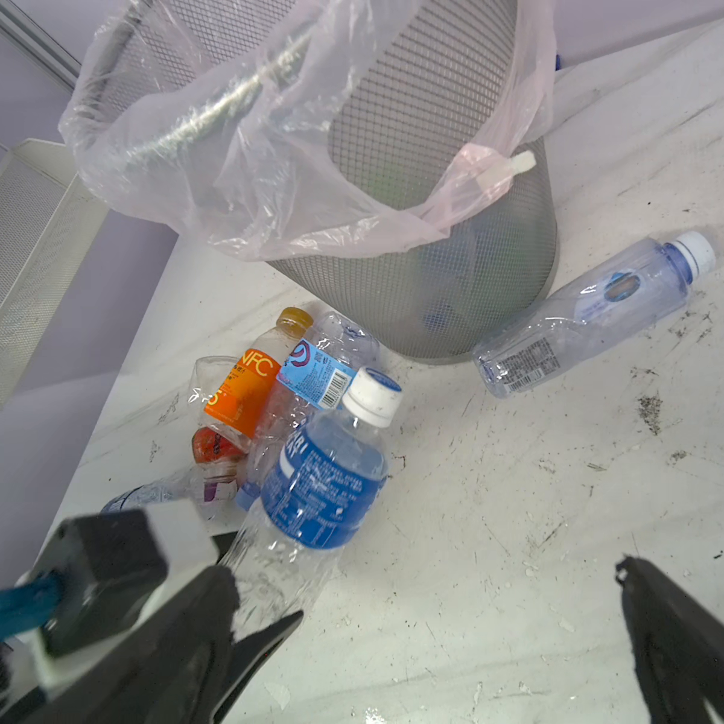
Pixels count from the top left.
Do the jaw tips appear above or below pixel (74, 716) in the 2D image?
Above.
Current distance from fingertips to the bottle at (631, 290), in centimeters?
About 26.5 cm.
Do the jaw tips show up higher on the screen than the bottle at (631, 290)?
No.
